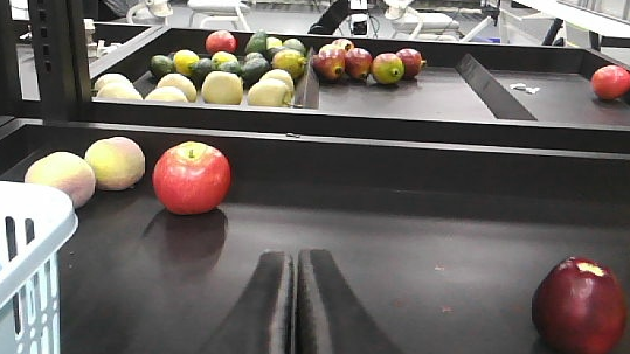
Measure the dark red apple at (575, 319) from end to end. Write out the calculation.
Real span ~ 8.3 cm
Endpoints: (562, 350), (600, 264)
Span in pixels = sqrt((600 - 562)**2 + (350 - 264)**2) = 94 px
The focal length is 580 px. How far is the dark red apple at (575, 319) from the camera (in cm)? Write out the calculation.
Distance = focal length * real span / span in pixels = 580 * 8.3 / 94 = 51.2 cm
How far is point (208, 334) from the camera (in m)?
0.539
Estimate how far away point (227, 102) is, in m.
1.131
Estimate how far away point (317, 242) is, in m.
0.706
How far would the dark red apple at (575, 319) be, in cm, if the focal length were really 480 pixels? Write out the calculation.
Distance = focal length * real span / span in pixels = 480 * 8.3 / 94 = 42.4 cm
